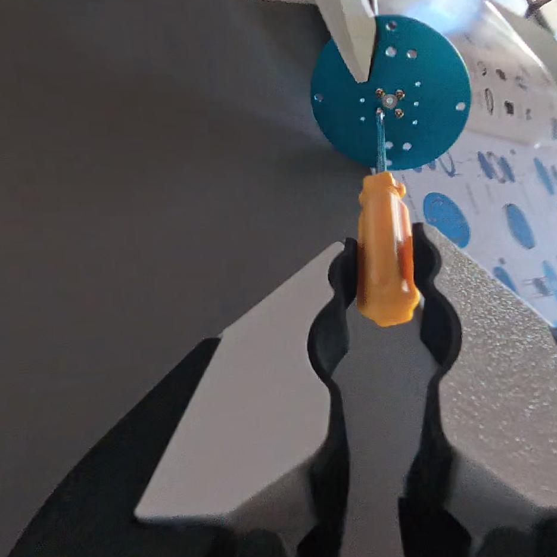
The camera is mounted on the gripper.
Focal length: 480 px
[request] Given the blue perforated metal disc at <391, 102> and the spot at pixel <370, 232>, return the one farther from the camera.
[reply] the blue perforated metal disc at <391, 102>
[request] Which one is less deep in the scene, the spot at pixel <525, 418> or the spot at pixel <327, 249>?
[reply] the spot at pixel <525, 418>
[request] Depth check: is the spot at pixel <326, 145> in front of the spot at pixel <232, 303> from the camera's point of view? Reply YES or NO.
[reply] NO
[request] How far is the spot at pixel <460, 100> from where the picture was taken?
[reply] about 8.7 inches
